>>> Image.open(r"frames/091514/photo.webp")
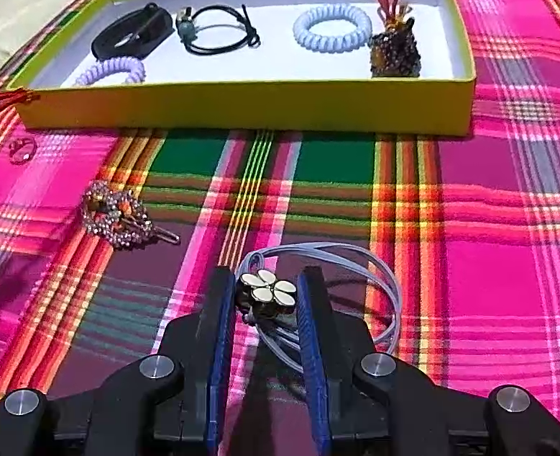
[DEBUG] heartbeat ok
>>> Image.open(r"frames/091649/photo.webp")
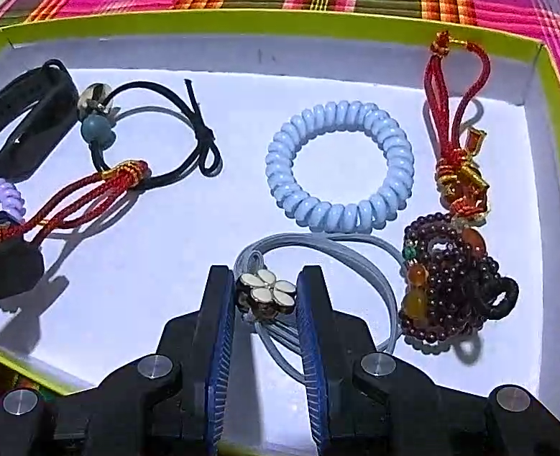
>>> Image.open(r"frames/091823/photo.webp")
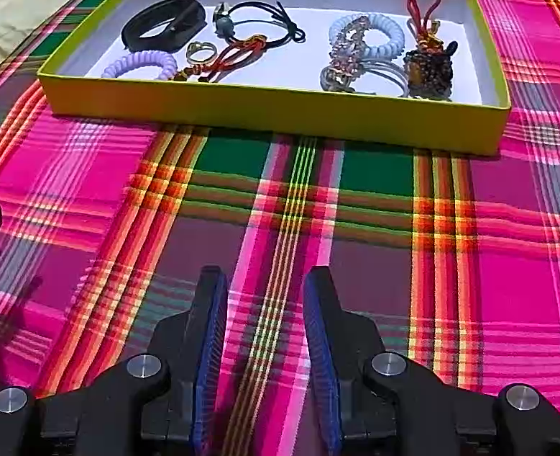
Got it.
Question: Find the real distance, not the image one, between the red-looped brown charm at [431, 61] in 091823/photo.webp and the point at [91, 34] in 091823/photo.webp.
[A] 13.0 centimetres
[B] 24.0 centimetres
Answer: B

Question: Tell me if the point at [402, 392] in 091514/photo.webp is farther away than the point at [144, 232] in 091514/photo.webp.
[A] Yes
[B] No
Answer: B

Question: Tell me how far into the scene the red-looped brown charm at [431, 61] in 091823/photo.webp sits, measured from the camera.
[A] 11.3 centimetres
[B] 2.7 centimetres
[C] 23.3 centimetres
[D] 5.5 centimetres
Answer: C

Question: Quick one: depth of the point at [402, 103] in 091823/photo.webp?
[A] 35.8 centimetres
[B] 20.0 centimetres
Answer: B

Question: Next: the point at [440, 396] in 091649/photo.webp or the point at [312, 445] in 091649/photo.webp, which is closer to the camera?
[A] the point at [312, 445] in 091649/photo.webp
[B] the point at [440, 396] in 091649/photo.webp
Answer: B

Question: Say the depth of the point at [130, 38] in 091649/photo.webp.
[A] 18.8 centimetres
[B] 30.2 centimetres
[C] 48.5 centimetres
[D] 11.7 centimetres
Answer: A

